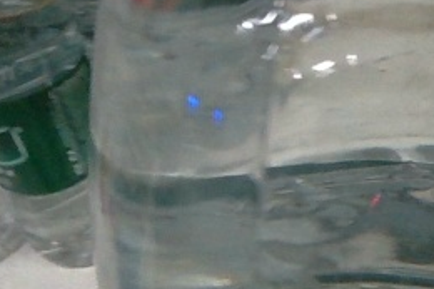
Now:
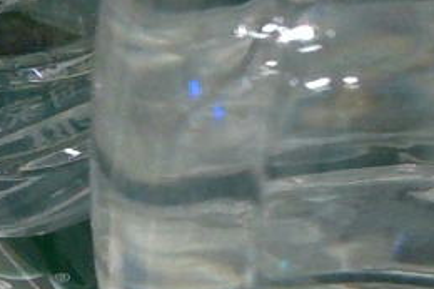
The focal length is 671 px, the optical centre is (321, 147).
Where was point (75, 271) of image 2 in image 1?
[24, 127]
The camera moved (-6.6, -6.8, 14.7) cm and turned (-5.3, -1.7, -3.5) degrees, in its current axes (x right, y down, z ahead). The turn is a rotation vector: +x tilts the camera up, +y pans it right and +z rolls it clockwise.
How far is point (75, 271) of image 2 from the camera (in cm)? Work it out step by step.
Same point in image 1: (24, 127)
Lens distortion: small
Corrected for the turn = (24, 127) rotated by (5.3, 1.7, 3.5) degrees = (49, 48)
Disparity in y = 48 - 271 = -223 px
Pixels from centre = 48 - 147 = -99 px
Depth = (focal length × move down - pixels from centre × move ahead) / disparity = (671 × (-6.8) - (-99) × 14.7) / (-223) = (-4562.8 - (-1455.3)) / (-223) = -3107.5 / (-223) = 13.9 cm
